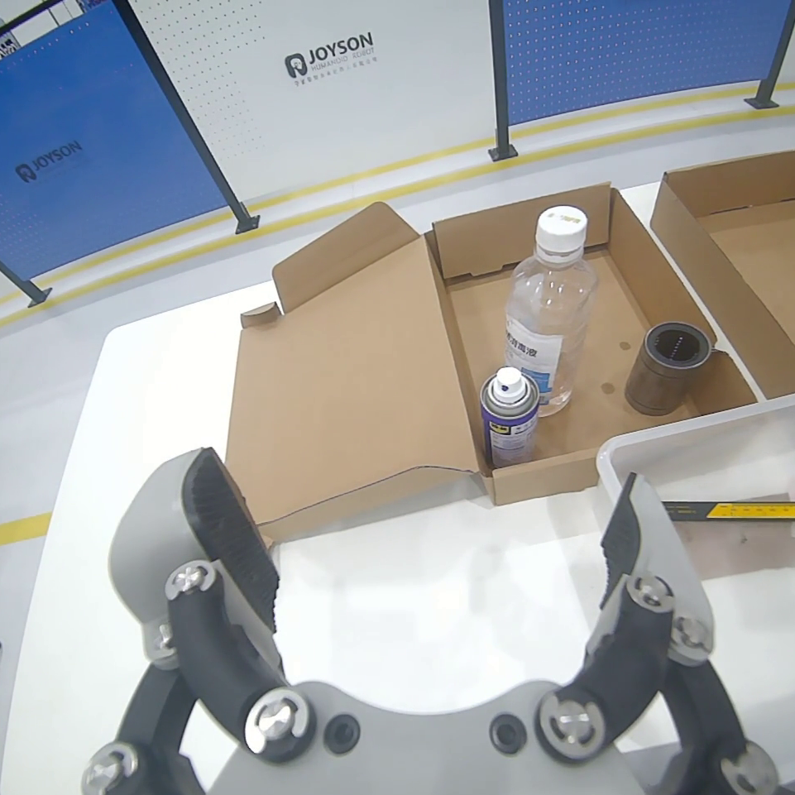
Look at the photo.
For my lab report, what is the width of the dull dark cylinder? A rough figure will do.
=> It's about 49 millimetres across.
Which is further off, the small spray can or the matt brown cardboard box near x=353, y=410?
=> I'd go with the matt brown cardboard box.
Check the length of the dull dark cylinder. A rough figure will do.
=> Best guess, 81 millimetres.
